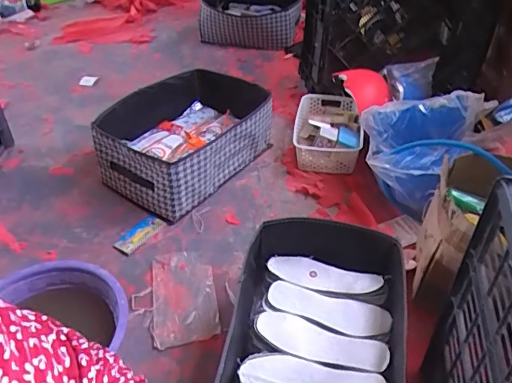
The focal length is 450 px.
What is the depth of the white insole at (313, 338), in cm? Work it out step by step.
Opposite edges: (255, 322), (389, 364)
True size ≈ 23.8 cm
Size in pixels = √((389 - 255)² + (364 - 322)²) = 140 px
Distance from the camera = focal length · true size / size in pixels = 450 · 23.8 / 140 = 76.5 cm
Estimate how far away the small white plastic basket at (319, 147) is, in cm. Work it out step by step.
Opposite edges: (328, 95), (329, 173)
True size ≈ 23.8 cm
Size in pixels = √((329 - 328)² + (173 - 95)²) = 78 px
Distance from the camera = focal length · true size / size in pixels = 450 · 23.8 / 78 = 137.3 cm
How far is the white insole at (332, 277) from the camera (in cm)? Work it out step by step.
Opposite edges: (267, 262), (377, 290)
True size ≈ 22.1 cm
Size in pixels = √((377 - 267)² + (290 - 262)²) = 114 px
Distance from the camera = focal length · true size / size in pixels = 450 · 22.1 / 114 = 87.2 cm
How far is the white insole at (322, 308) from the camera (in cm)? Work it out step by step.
Opposite edges: (267, 295), (391, 327)
True size ≈ 23.3 cm
Size in pixels = √((391 - 267)² + (327 - 295)²) = 128 px
Distance from the camera = focal length · true size / size in pixels = 450 · 23.3 / 128 = 81.9 cm
